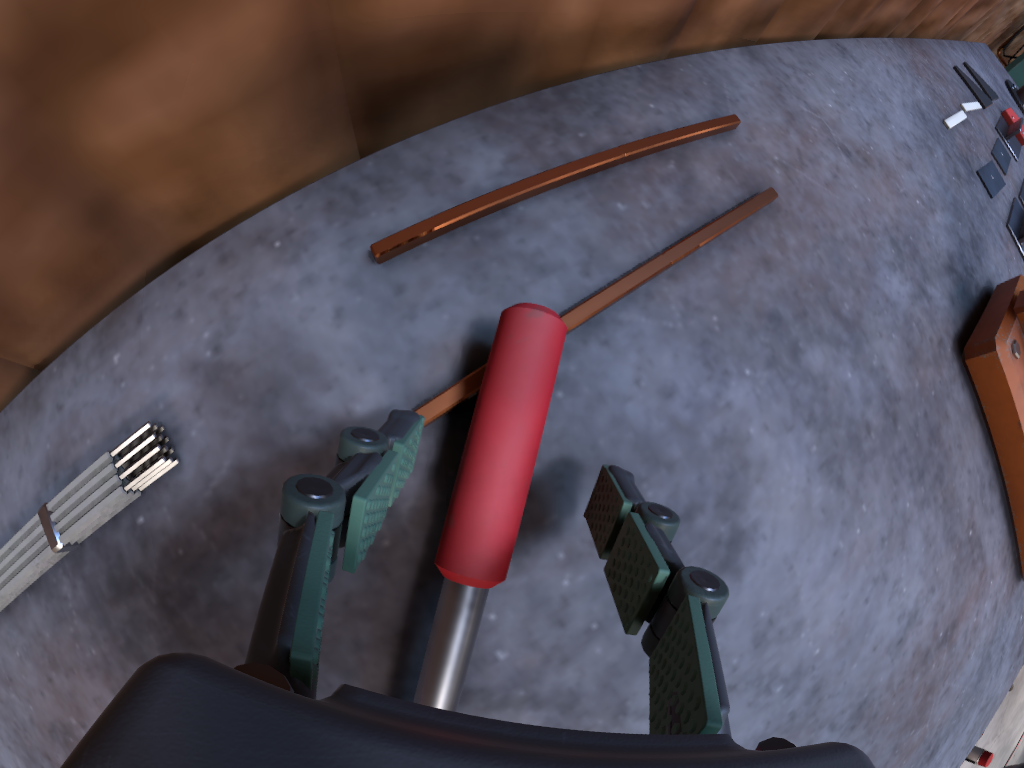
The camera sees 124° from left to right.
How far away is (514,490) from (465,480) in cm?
1.8

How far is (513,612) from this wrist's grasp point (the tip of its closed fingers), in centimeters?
7.5

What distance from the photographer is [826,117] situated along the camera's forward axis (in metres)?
0.300

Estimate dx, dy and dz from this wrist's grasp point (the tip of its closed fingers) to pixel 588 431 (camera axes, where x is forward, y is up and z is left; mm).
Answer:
(54, 15, -38)

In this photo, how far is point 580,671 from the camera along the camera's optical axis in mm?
197

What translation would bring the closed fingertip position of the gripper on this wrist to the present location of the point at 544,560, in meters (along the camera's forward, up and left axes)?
(0.040, -0.043, -0.017)

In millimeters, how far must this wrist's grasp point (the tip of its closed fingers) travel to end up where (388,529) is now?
69

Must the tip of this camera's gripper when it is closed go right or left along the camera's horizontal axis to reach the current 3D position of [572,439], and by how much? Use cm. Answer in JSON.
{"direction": "right", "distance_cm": 3.0}

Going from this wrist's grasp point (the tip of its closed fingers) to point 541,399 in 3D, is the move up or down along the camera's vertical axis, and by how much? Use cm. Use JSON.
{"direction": "up", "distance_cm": 3.2}

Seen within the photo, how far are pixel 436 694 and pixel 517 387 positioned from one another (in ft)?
0.400

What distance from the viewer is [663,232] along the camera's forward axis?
247mm

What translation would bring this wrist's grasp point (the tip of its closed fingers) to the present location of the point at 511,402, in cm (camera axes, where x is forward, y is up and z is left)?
(0.5, 3.1, -0.2)

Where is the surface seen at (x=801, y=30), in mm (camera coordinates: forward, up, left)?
(371, 414, -339)

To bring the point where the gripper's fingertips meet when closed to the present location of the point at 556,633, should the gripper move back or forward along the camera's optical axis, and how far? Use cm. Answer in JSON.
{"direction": "forward", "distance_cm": 3.3}

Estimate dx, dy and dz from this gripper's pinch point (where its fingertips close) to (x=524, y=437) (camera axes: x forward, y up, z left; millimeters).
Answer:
(5, 18, -6)

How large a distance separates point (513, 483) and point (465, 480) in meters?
0.017

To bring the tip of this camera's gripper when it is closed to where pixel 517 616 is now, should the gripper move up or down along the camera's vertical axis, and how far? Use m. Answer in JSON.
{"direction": "down", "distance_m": 0.069}

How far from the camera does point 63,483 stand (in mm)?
177

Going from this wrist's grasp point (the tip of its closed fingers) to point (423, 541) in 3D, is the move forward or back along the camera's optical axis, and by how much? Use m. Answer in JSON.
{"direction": "forward", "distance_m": 0.035}

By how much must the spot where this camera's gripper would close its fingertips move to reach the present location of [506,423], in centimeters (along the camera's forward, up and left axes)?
(0.3, 2.3, 0.0)
